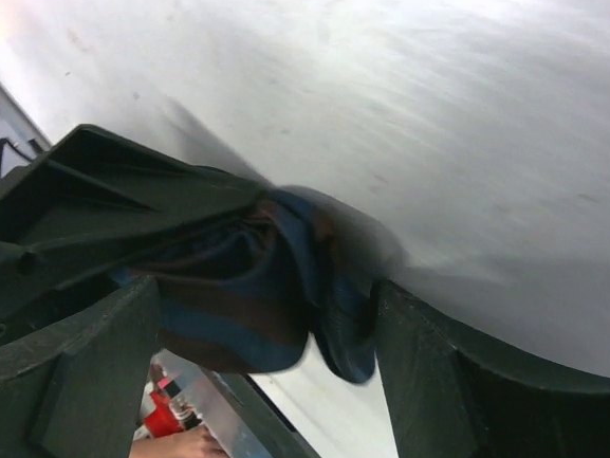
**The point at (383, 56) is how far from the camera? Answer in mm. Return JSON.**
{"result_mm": 102}

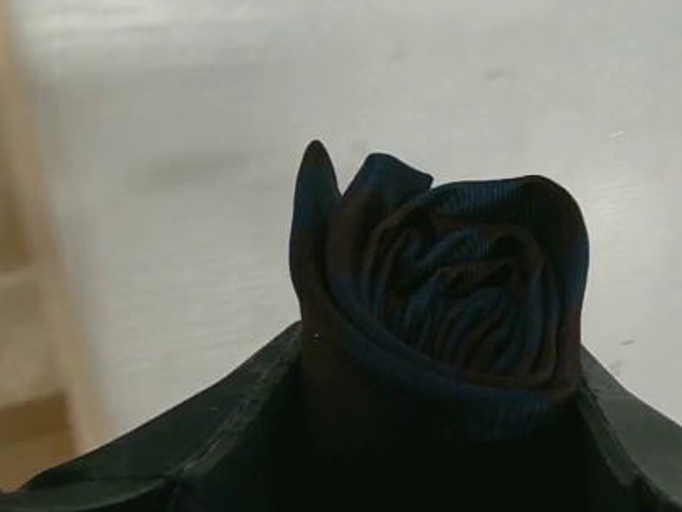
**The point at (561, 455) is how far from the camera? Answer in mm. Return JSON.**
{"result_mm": 109}

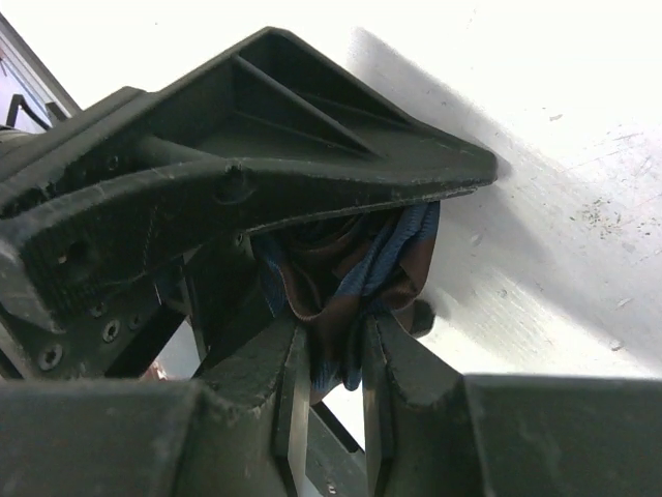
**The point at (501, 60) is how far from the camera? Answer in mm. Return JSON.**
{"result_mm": 120}

